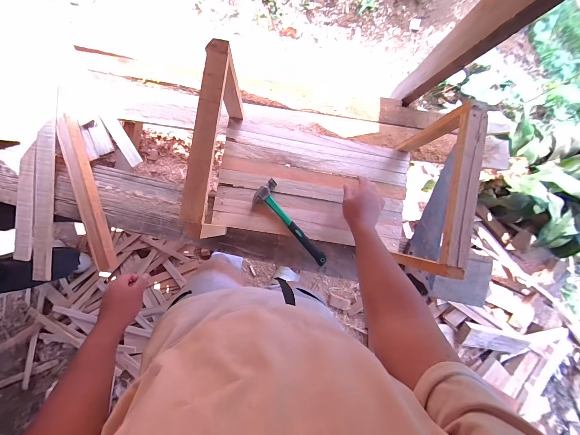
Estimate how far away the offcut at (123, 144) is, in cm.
69.5
